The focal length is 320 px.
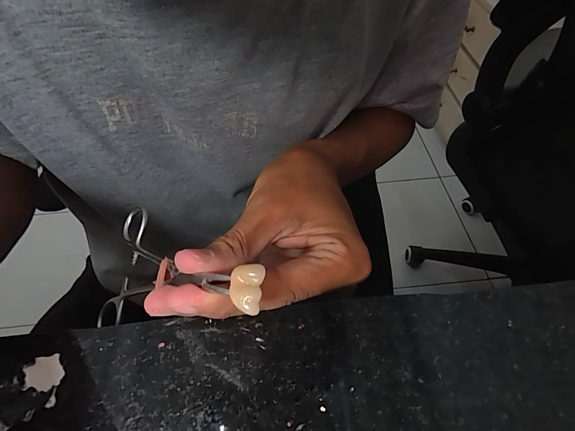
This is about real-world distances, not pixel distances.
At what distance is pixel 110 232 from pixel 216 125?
0.266 metres

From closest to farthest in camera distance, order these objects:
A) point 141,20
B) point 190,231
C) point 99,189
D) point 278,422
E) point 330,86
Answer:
point 278,422 → point 141,20 → point 330,86 → point 99,189 → point 190,231

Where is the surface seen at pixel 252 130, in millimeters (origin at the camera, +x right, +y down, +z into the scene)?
(-25, -61, 226)

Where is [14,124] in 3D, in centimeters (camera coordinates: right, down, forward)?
(-17.7, -5.9, 20.5)

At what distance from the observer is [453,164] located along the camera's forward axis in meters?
0.641

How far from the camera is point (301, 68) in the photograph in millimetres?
207

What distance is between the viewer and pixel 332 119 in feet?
0.922

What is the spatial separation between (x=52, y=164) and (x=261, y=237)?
19.1 cm

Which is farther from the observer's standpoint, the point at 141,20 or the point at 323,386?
the point at 141,20

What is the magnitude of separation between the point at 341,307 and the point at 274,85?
0.474ft

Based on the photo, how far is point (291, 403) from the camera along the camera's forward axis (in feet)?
0.381

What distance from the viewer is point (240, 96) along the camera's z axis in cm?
20.1

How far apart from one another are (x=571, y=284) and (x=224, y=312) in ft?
0.479

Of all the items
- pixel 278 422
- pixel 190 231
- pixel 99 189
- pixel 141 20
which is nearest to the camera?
pixel 278 422

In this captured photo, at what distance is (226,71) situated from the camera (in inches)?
7.21

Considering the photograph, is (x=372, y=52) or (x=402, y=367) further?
(x=372, y=52)

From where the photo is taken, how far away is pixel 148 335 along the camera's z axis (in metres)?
0.132

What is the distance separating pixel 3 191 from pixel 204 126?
0.177 m

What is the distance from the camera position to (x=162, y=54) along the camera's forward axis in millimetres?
169

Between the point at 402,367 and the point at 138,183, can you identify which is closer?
the point at 402,367

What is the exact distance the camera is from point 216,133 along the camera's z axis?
21.8 centimetres

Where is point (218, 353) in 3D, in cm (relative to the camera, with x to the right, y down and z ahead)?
(-2.8, 5.5, 12.7)

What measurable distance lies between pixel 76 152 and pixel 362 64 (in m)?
0.220
